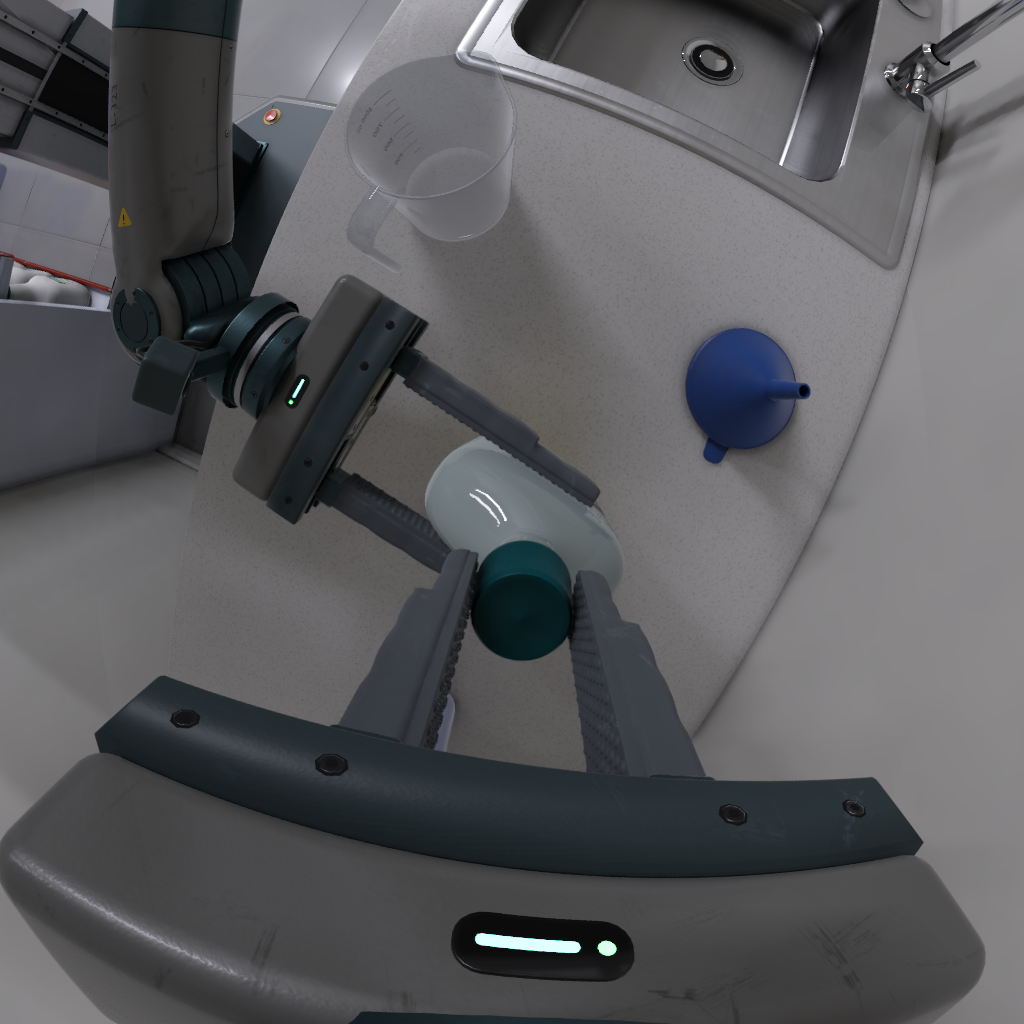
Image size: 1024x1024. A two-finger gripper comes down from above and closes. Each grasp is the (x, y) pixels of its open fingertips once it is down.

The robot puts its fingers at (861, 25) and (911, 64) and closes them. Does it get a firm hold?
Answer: No

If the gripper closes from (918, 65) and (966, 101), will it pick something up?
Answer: No

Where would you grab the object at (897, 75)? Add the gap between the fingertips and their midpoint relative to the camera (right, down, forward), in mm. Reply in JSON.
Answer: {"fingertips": [[894, 56], [948, 98]], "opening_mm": 80, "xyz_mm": [451, -477, 314]}

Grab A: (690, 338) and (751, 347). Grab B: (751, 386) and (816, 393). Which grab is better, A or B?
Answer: B

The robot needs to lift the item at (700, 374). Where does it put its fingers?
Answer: [[791, 428], [792, 351]]

